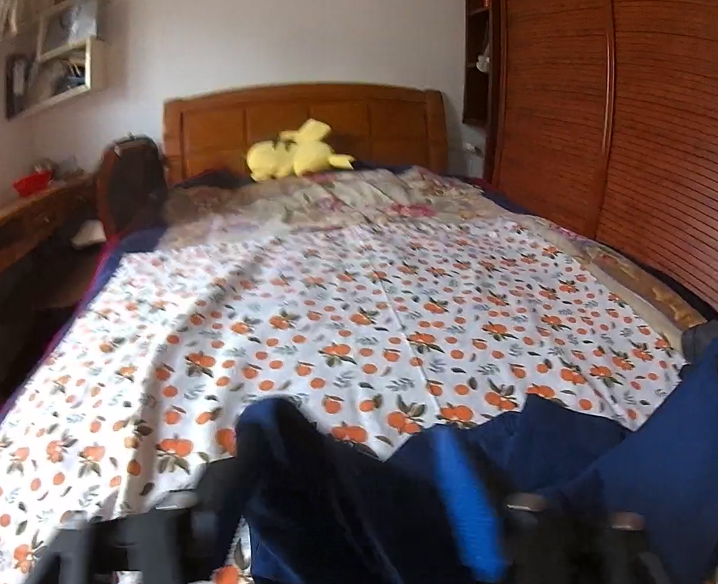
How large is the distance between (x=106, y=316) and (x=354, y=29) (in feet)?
6.100

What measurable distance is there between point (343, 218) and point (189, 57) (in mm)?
1346

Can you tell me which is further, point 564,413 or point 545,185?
point 545,185

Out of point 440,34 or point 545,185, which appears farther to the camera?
point 440,34

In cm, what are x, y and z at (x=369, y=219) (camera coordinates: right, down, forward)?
(3.5, -24.0, 117.7)

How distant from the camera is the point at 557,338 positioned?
573 mm

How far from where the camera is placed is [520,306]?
675 mm

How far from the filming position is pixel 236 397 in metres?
0.440

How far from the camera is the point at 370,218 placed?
1.195 m

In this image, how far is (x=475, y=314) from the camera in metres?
0.643

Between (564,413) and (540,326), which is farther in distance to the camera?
(540,326)

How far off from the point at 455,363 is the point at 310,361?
0.214 m

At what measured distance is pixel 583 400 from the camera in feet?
1.401

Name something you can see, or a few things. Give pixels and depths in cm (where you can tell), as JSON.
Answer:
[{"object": "yellow plush toy", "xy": [295, 153], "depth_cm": 158.3}, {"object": "wooden headboard", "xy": [301, 119], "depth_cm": 169.2}, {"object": "orange-print sheet", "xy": [354, 308], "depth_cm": 65.9}, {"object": "large navy blue garment", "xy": [559, 461], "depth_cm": 30.8}, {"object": "wooden wardrobe", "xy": [676, 138]}]

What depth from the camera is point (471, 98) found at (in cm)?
186.0

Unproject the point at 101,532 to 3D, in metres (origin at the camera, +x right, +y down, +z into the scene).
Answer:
(-0.060, 0.053, 0.053)

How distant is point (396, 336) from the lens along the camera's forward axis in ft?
1.901

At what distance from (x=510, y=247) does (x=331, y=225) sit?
0.540 m
